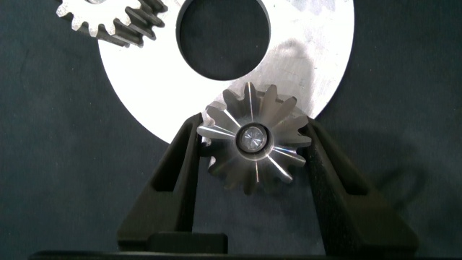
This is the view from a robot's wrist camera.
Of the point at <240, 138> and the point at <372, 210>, the point at <372, 210> is higher.
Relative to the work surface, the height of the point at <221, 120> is 3.8 cm.
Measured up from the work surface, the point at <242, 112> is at 3.7 cm.
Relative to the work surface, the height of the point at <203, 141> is 3.6 cm.
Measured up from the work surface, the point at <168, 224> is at 7.9 cm.
